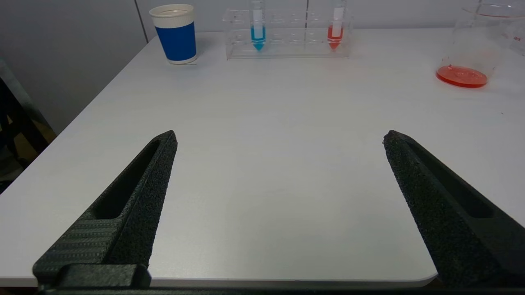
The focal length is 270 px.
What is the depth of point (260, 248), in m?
0.222
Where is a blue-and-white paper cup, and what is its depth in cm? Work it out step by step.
Location: (172, 15)
Endpoints: (158, 35), (194, 33)
Apparent span = √((194 - 158)² + (35 - 33)²) = 36 px
True span ≈ 6.5 cm
Depth = focal length × true span / apparent span = 270 × 6.5 / 36 = 48.8 cm
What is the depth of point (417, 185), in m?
0.094
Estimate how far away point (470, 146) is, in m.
0.309
